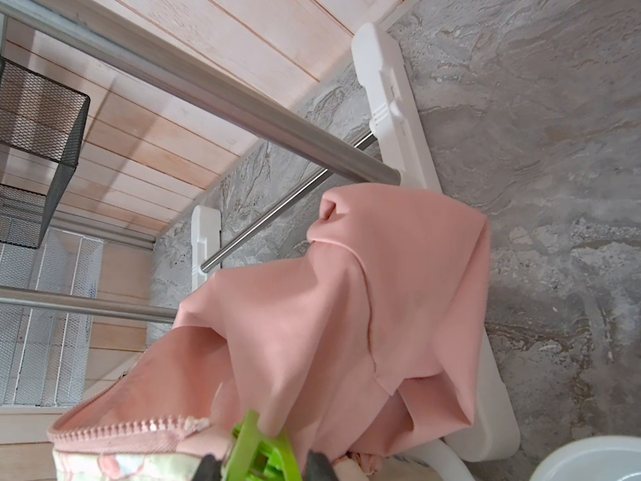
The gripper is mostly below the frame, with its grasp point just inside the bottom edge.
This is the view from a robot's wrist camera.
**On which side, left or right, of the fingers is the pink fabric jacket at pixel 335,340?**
right

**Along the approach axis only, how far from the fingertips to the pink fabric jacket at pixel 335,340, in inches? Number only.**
2.4

